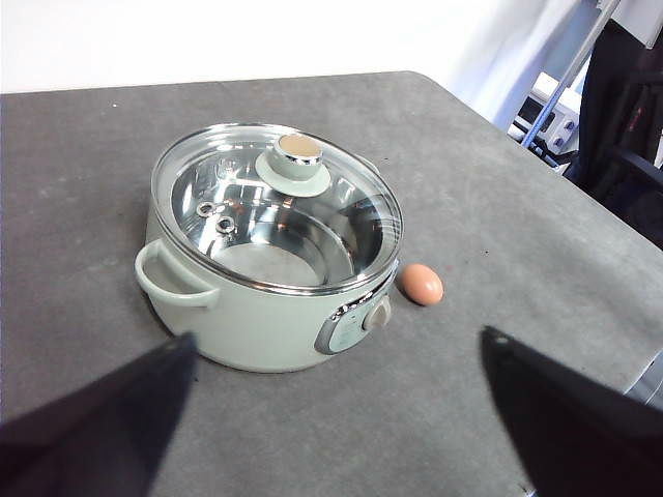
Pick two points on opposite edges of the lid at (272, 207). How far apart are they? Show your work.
Real span ≈ 23.6 cm
Edges: (152, 179), (400, 237)
Span in pixels = √((400 - 152)² + (237 - 179)²) = 255 px
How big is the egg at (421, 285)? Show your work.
Real span ≈ 5.0 cm
Edges: (421, 264), (421, 304)
Span in pixels = 304 - 264 = 40 px
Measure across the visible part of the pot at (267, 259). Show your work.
Real span ≈ 22.5 cm
Edges: (147, 230), (396, 267)
Span in pixels = √((396 - 147)² + (267 - 230)²) = 252 px
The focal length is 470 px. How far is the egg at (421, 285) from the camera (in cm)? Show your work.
Distance = focal length · real span / span in pixels = 470 · 5.0 / 40 = 58.8 cm
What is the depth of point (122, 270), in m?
0.50
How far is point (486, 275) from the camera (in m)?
0.66
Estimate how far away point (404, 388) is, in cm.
49.5
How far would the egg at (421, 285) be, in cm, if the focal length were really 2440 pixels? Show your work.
Distance = focal length · real span / span in pixels = 2440 · 5.0 / 40 = 305.0 cm
